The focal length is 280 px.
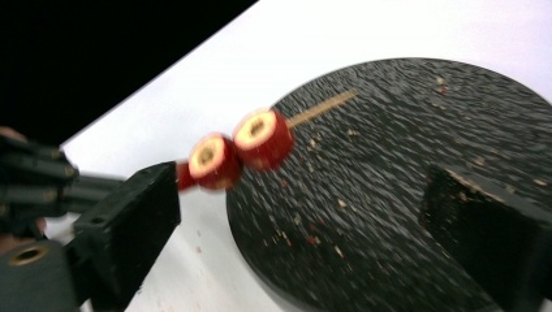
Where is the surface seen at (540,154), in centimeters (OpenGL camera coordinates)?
(14.1, 0.1, -14.9)

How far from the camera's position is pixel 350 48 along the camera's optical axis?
317mm

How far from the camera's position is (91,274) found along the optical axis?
62 millimetres

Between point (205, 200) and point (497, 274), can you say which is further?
point (205, 200)

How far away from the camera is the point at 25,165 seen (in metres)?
0.18

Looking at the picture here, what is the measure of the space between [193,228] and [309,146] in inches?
4.59

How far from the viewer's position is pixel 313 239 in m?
0.17

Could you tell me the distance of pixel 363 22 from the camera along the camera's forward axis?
34.4cm

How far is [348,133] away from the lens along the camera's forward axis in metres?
0.22

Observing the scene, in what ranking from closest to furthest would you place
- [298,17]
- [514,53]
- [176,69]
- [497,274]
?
[497,274] < [514,53] < [298,17] < [176,69]

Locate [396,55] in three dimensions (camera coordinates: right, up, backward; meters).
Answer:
(0.120, 0.100, -0.280)

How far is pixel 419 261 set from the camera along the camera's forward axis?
0.14 m

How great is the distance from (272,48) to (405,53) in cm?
18.0

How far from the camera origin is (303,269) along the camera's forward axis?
6.24 inches

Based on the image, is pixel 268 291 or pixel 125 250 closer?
pixel 125 250

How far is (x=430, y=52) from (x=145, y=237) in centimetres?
28.6

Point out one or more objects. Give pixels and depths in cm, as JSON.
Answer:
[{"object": "fruit", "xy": [263, 138], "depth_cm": 14.0}]

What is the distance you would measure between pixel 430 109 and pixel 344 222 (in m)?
0.10
